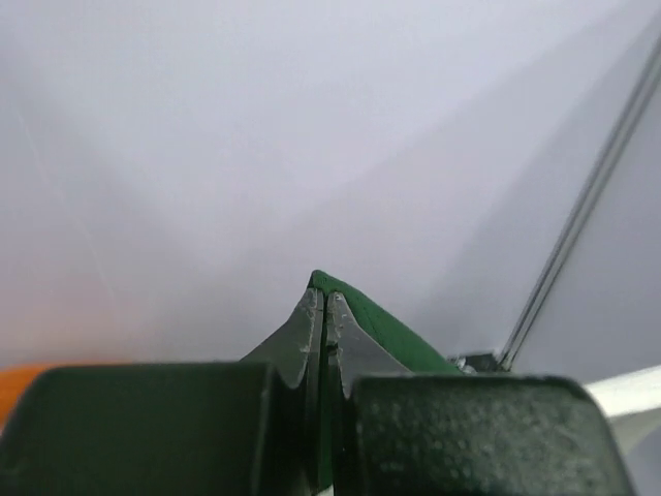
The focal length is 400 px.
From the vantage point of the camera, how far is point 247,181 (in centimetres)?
64.2

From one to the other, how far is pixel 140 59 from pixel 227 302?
427 mm

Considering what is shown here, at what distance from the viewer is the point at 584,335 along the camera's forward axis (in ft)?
3.05

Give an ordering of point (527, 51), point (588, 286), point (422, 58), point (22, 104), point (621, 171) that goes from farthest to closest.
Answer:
point (588, 286), point (621, 171), point (527, 51), point (422, 58), point (22, 104)

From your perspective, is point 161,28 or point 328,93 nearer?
point 161,28

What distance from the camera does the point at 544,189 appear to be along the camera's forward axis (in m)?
0.85

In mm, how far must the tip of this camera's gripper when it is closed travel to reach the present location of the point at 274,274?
618

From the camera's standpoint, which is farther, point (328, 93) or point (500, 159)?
point (500, 159)

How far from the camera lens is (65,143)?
53.5 centimetres

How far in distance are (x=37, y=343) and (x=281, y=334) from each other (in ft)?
2.55

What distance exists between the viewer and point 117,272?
2.163 feet

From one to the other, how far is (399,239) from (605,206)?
47.8cm

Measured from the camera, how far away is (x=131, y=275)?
66.9cm

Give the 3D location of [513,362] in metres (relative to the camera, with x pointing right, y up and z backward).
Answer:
(0.510, -0.310, -1.123)

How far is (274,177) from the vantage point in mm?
651

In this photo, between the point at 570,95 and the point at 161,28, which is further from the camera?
the point at 570,95

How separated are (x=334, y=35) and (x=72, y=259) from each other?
52.1cm

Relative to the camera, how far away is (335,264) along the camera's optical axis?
79.0cm

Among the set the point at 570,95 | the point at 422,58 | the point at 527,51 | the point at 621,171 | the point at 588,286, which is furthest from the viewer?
the point at 588,286

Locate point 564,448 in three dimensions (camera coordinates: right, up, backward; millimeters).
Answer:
(18, -15, -30)

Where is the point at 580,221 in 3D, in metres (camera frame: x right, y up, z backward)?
(0.573, 0.069, -0.919)

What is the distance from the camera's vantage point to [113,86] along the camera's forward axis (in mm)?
516

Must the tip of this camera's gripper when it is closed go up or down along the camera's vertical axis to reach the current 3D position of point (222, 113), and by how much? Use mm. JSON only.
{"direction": "up", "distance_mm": 218}

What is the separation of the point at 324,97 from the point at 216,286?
1.246 ft

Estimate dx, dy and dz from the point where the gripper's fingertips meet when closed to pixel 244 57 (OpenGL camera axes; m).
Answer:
(-0.117, 0.283, -0.395)

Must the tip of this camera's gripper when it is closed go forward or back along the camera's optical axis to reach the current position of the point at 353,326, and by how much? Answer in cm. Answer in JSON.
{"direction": "back", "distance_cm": 3.9}

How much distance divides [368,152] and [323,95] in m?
0.12
